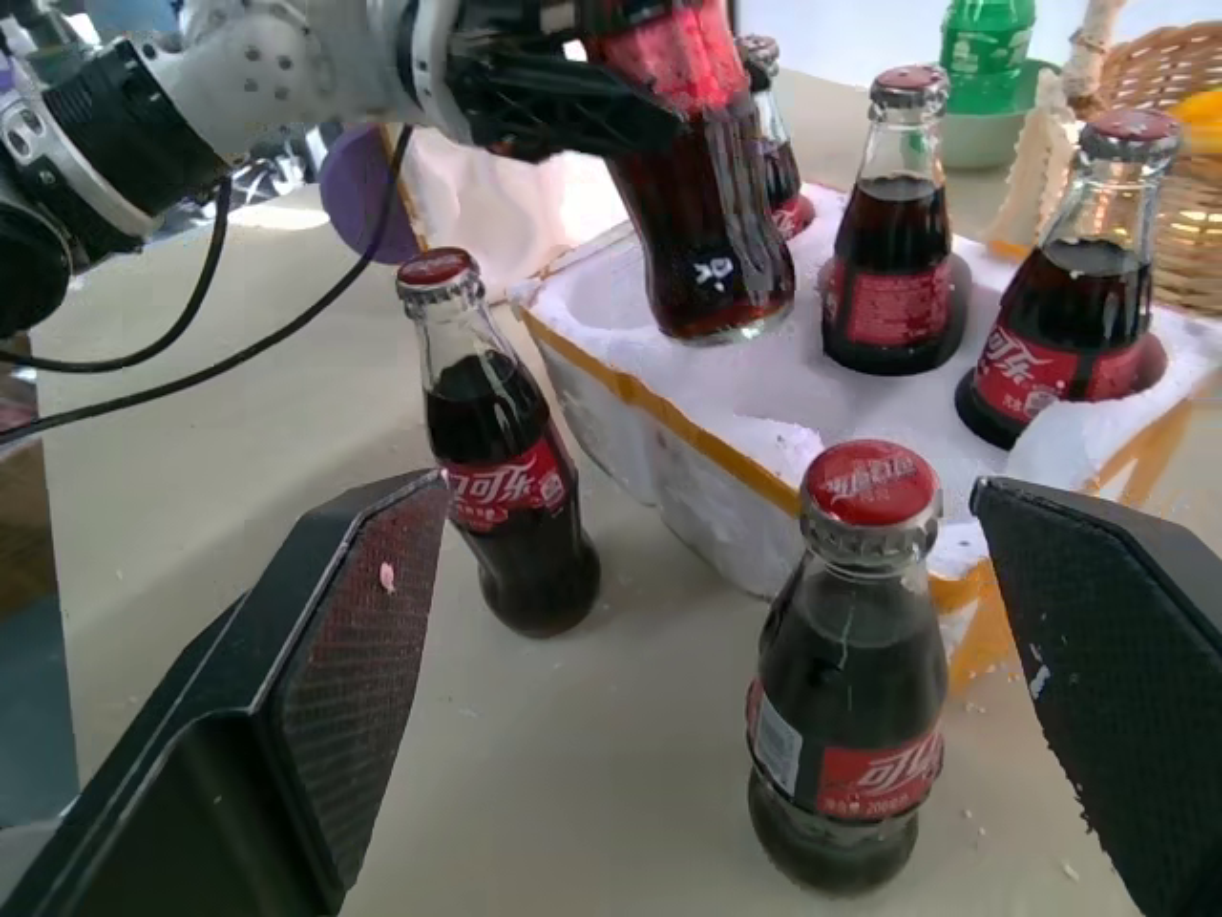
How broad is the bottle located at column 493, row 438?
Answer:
Width-wise, the bottle located at column 493, row 438 comes in at 4.6 cm.
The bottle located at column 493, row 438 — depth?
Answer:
Looking through the camera, the bottle located at column 493, row 438 is about 27.7 cm away.
